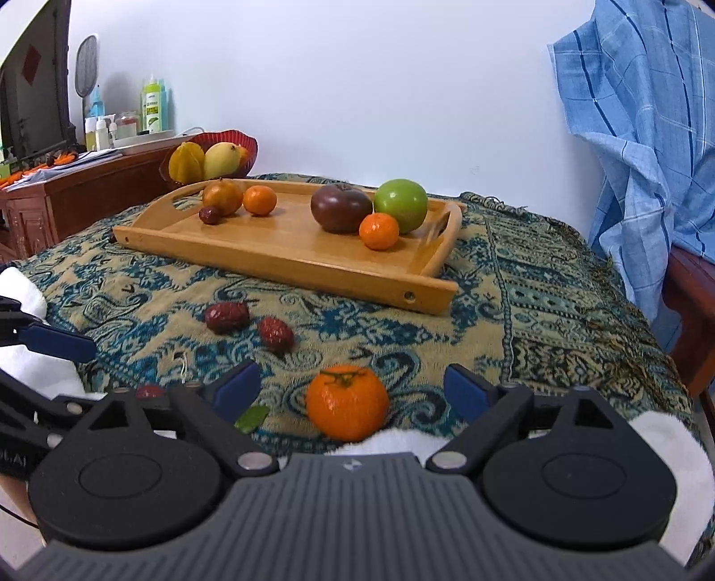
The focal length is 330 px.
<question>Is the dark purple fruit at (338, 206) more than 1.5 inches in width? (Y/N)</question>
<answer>Y</answer>
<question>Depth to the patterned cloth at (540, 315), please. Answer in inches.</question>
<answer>Approximately 9.6 inches</answer>
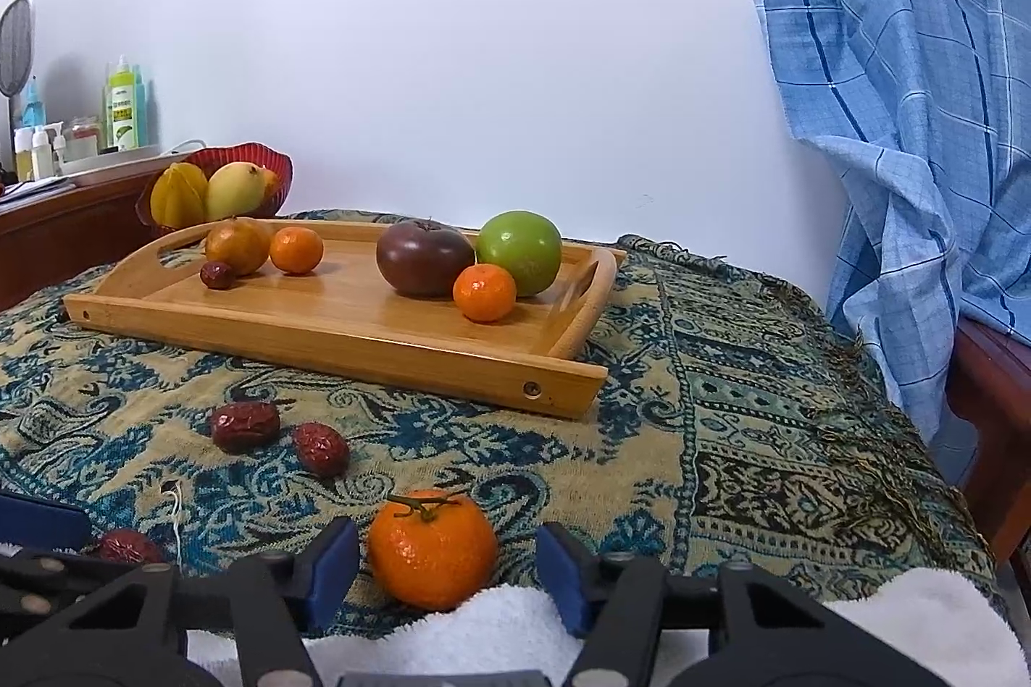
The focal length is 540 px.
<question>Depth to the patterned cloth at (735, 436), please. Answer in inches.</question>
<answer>Approximately 9.2 inches</answer>
